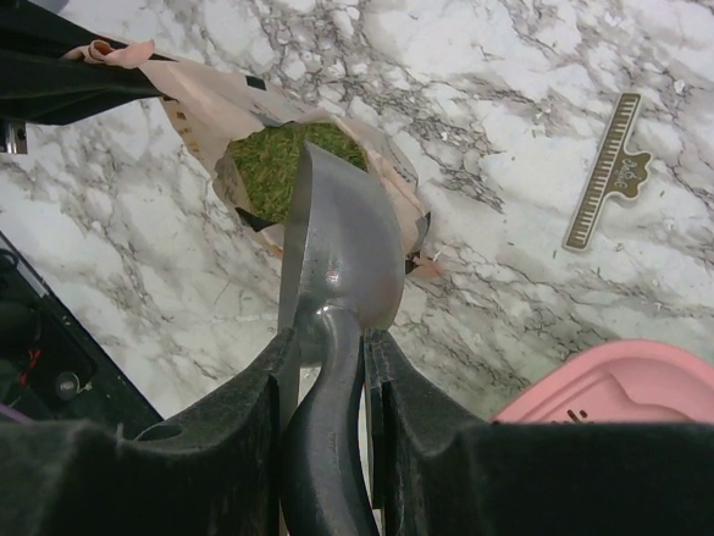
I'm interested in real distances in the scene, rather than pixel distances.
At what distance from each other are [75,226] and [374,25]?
39.1 centimetres

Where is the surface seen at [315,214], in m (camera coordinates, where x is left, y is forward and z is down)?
(0.013, 0.157, -0.017)

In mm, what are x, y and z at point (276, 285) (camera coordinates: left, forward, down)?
(80, 476, 17)

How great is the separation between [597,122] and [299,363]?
0.403 metres

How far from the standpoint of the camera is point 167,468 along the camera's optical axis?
0.043 meters

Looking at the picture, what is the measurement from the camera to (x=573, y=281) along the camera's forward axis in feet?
1.377

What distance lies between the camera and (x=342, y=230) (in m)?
0.160

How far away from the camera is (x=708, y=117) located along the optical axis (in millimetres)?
412

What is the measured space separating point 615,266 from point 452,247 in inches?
5.54

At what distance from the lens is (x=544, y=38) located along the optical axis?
1.472 feet

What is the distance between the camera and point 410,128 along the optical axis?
1.527 ft

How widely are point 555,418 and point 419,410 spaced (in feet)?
0.912

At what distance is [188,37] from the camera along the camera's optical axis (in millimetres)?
530

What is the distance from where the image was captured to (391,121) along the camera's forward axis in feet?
1.543

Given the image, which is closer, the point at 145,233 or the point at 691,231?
the point at 691,231

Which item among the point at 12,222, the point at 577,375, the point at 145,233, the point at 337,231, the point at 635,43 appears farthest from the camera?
the point at 12,222

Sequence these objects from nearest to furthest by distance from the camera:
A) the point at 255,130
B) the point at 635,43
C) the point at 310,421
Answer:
the point at 310,421
the point at 255,130
the point at 635,43

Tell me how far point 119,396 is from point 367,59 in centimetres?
43.3

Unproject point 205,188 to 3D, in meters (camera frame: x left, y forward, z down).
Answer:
(0.159, 0.505, -0.083)

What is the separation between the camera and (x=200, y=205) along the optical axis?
503 mm

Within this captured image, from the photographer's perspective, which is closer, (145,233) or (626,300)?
(626,300)

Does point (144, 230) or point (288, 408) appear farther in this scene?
point (144, 230)

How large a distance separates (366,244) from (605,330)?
0.329m
